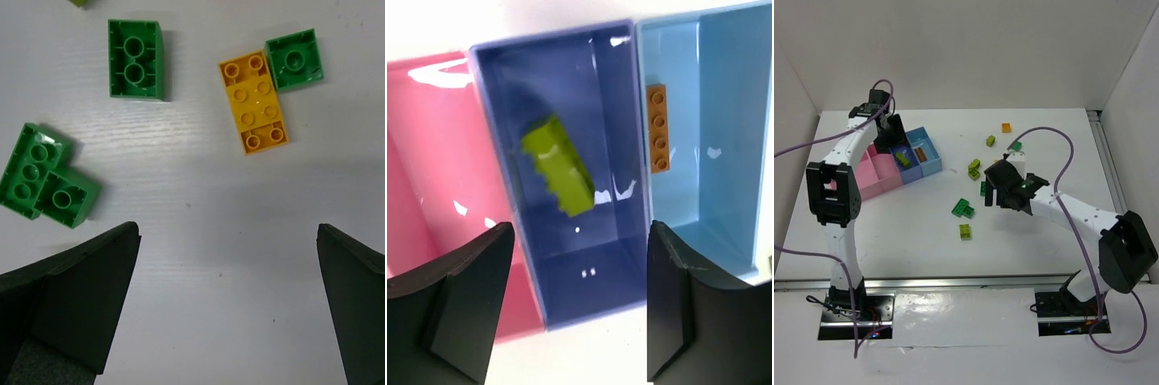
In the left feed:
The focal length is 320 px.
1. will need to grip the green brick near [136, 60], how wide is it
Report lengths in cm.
3.4 centimeters
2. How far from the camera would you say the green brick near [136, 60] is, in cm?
20.3 centimeters
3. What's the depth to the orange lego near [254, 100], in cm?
20.8 centimeters
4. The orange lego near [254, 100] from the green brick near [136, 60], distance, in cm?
8.0 centimeters
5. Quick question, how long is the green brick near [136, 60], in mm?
47 millimeters
